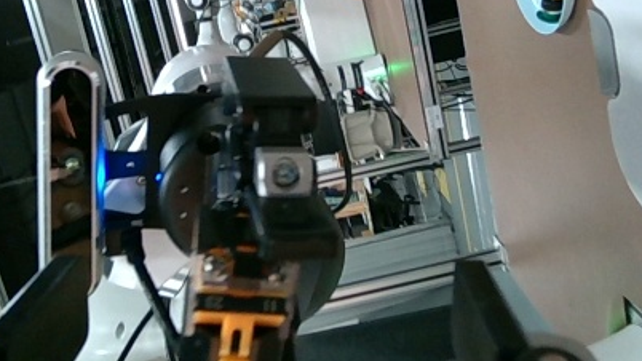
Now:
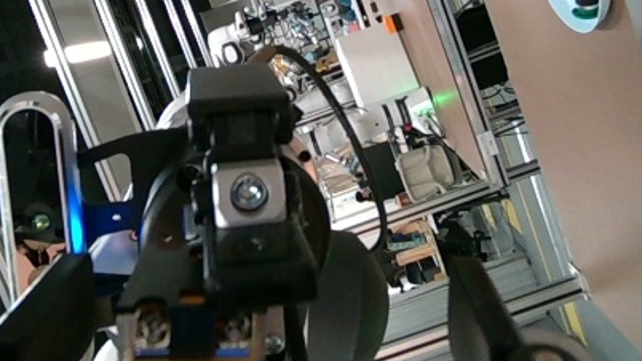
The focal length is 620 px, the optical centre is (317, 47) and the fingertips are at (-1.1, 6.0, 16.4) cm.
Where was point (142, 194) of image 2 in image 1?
[156, 147]
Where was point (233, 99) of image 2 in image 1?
[275, 98]
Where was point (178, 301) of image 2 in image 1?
[234, 248]
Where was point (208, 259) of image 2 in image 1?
[259, 220]
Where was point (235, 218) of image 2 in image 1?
[274, 190]
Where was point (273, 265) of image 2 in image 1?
[307, 230]
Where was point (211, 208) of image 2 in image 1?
[252, 179]
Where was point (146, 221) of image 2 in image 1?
[166, 173]
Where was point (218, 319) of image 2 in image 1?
[264, 264]
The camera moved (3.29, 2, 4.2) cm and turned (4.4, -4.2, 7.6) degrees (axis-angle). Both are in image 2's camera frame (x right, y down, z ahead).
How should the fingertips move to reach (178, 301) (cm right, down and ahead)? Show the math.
Same point in image 1: (234, 248)
Lens distortion: small
With the camera's turn undone = (234, 248) rotated by (-4.4, 4.2, -7.6) degrees = (309, 307)
Shift in x = 309 - 178 = 131 px
Pixels from centre = 309 - 317 = -8 px
Depth = (focal length * move right - pixels from centre * move ahead) / shift = (620 * 3.29 - (-8) * 4.2) / 131 = (2039.8 - (-33.6)) / 131 = 2073.4 / 131 = 15.8 cm
Right of the camera = (x - centre x) * depth / focal length = (178 - 317) * 15.8 / 620 = -3.5 cm
Down from the camera = (y - centre y) * depth / focal length = (301 - 47) * 15.8 / 620 = 6.5 cm
From the fingertips = (right, down, depth) - fingertips = (-3.5, 6.5, 15.8) - (-1.1, 6.0, 16.4) = (-2.4, 0.5, -0.6) cm
Would closing now pinch that exact spot? maybe
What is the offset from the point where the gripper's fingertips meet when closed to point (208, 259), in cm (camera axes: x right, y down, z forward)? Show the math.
Same point in image 1: (259, 220)
Lens distortion: small
With the camera's turn undone = (259, 220) rotated by (-4.4, 4.2, -7.6) degrees = (331, 275)
Shift in x = 331 - 208 = 123 px
Pixels from centre = 331 - 317 = 14 px
Depth = (focal length * move right - pixels from centre * move ahead) / shift = (620 * 3.29 - 14 * 4.2) / 123 = (2039.8 - 58.8) / 123 = 1981 / 123 = 16.1 cm
Right of the camera = (x - centre x) * depth / focal length = (208 - 317) * 16.1 / 620 = -2.8 cm
Down from the camera = (y - centre y) * depth / focal length = (259 - 47) * 16.1 / 620 = 5.5 cm
From the fingertips = (right, down, depth) - fingertips = (-2.8, 5.5, 16.1) - (-1.1, 6.0, 16.4) = (-1.7, -0.5, -0.3) cm
Would closing now pinch that exact spot? yes
